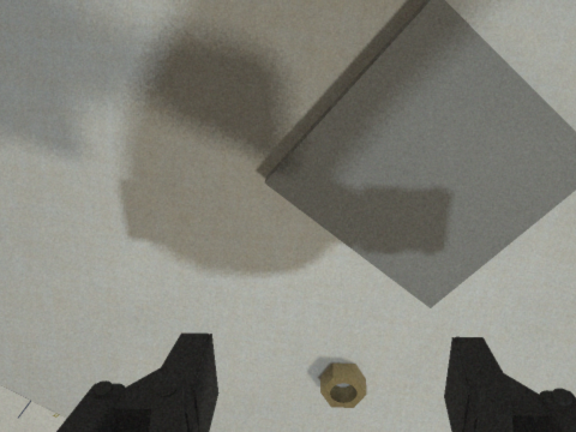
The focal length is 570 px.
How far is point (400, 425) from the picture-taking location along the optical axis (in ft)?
0.962

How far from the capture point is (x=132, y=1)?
0.201 meters

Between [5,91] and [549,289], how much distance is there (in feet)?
0.772

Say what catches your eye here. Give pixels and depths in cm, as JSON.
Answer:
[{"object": "tile", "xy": [435, 157], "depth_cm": 21.3}, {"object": "nut", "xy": [343, 393], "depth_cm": 27.9}]

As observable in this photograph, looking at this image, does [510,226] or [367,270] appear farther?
[367,270]

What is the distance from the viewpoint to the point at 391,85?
20.1 cm

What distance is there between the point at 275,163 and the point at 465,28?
8.6 cm

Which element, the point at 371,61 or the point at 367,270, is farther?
the point at 367,270

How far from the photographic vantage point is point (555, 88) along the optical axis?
0.665 ft

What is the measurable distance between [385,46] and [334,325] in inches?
5.08

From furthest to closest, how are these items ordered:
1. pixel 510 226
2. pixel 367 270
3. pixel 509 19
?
pixel 367 270 → pixel 510 226 → pixel 509 19

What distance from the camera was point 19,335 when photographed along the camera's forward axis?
281mm

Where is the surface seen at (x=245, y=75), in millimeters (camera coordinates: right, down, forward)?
(-15, -51, 210)

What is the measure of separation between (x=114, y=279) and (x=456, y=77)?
0.552 feet

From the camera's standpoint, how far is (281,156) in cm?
22.5

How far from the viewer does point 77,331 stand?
277 mm

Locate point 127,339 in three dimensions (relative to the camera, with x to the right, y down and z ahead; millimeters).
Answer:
(-76, 58, 277)

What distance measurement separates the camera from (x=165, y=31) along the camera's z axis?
0.205 metres
